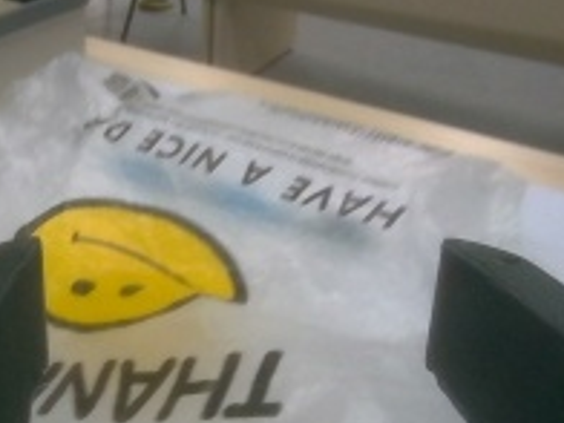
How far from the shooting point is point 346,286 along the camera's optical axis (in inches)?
12.64

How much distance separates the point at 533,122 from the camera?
220.9cm

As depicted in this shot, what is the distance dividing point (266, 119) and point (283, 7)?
1568mm

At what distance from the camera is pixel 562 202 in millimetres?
439

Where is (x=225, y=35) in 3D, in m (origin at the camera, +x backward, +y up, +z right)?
(-2.065, 0.573, -0.188)

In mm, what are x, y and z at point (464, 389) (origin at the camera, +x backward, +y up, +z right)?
(-96, -26, 26)

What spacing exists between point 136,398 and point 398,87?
2.189m

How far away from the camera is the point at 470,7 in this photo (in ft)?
5.434

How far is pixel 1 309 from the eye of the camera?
75 millimetres

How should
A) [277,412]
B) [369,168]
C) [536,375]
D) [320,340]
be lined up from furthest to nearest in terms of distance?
1. [369,168]
2. [320,340]
3. [277,412]
4. [536,375]

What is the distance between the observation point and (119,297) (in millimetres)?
297

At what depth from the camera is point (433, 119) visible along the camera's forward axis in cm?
215.9

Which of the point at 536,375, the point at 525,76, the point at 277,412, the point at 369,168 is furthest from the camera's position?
the point at 525,76

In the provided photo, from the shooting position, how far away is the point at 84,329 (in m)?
0.281

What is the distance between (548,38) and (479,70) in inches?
35.68

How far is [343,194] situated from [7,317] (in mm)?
279

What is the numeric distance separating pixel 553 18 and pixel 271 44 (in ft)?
3.453

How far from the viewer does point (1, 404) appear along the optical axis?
0.074 metres

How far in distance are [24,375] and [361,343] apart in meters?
0.234

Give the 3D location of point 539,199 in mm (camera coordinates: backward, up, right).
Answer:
(-439, 7, 165)

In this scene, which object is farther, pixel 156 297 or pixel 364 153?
pixel 364 153

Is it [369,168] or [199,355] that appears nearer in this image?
[199,355]

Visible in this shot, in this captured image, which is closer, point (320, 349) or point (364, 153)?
point (320, 349)
